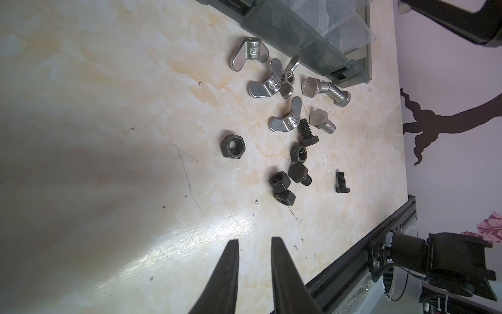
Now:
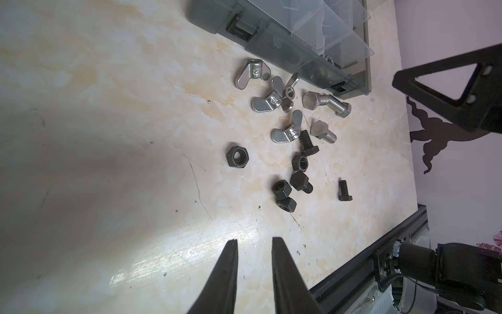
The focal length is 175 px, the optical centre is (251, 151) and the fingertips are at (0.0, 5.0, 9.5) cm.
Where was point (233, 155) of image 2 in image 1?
[228, 144]
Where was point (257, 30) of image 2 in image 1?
[256, 2]
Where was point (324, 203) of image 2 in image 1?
[322, 196]
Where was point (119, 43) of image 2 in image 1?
[89, 6]
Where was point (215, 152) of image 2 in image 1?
[207, 141]
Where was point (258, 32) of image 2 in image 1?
[257, 3]
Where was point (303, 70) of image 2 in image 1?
[303, 53]
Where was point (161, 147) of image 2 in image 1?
[144, 135]
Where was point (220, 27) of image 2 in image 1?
out of view
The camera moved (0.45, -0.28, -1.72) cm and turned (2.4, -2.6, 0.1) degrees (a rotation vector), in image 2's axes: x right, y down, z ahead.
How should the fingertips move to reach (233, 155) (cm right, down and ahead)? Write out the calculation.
Same point in image 1: (228, 144)
Lens distortion: small
Corrected for the turn = (228, 144) rotated by (-2.4, 2.6, -0.1) degrees = (236, 151)
Parallax in y = 151 - 155 = -4 px, too small to triangulate
Depth by eye ≈ 17.7 cm
Right of the camera = (x - centre x) × depth / focal length = (233 - 251) × 17.7 / 175 = -1.8 cm
Down from the camera = (y - centre y) × depth / focal length = (155 - 151) × 17.7 / 175 = 0.4 cm
From the fingertips = (right, down, depth) - fingertips = (-1.8, 0.4, 17.7) - (0.0, 5.0, 9.5) = (-1.8, -4.6, 8.2) cm
If I closed now, would that point be between the fingertips? no
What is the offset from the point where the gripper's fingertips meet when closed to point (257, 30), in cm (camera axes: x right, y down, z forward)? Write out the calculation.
Same point in image 1: (256, 2)
Lens distortion: small
Corrected for the turn = (256, 2) rotated by (-2.4, 2.6, -0.1) degrees = (263, 14)
Parallax in y = 14 - 30 = -16 px
Pixels from centre = 14 - 151 = -137 px
Depth = (focal length × move down - pixels from centre × move ahead) / parallax = (175 × (-0.28) - (-137) × (-1.72)) / (-16) = (-49 - 235.64) / (-16) = -284.64 / (-16) = 17.8 cm
Right of the camera ≈ 0.6 cm
Down from the camera ≈ -11.5 cm
From the fingertips = (right, down, depth) - fingertips = (0.6, -11.5, 17.8) - (0.0, 5.0, 9.5) = (0.6, -16.5, 8.3) cm
If I closed now, would that point be between the fingertips? no
